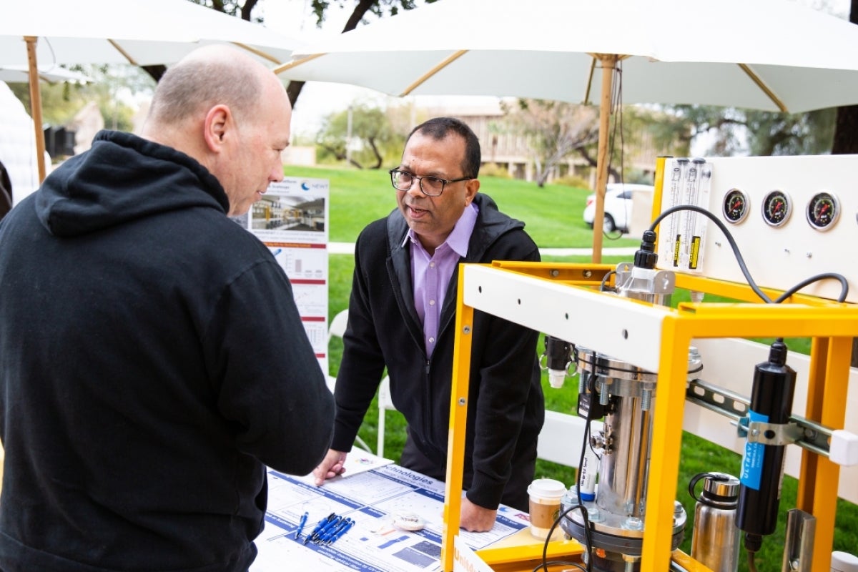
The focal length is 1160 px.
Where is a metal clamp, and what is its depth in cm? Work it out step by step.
Location: (771, 432)
Opposite edges: (738, 429), (803, 435)
Size in the image = √((803 - 738)² + (435 - 429)²) = 65 px
True size ≈ 9.4 cm
Depth = focal length · true size / size in the image = 1160 · 9.4 / 65 = 167.8 cm
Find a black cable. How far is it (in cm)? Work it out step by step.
Location: (742, 260)
Opposite edges: (663, 211), (841, 301)
Size in the image = √((841 - 663)² + (301 - 211)²) = 199 px
True size ≈ 31.0 cm
Depth = focal length · true size / size in the image = 1160 · 31.0 / 199 = 180.7 cm
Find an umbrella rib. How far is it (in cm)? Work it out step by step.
Location: (433, 71)
Opposite edges: (399, 96), (467, 50)
Size in the image = √((467 - 399)² + (96 - 50)²) = 82 px
True size ≈ 24.6 cm
Depth = focal length · true size / size in the image = 1160 · 24.6 / 82 = 348.0 cm
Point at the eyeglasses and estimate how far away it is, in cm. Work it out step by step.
Location: (425, 181)
Opposite edges: (390, 179), (472, 177)
Size in the image = √((472 - 390)² + (179 - 177)²) = 82 px
True size ≈ 17.8 cm
Depth = focal length · true size / size in the image = 1160 · 17.8 / 82 = 251.8 cm
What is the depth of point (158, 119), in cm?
179.3
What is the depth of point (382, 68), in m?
3.475
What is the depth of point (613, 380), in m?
1.815
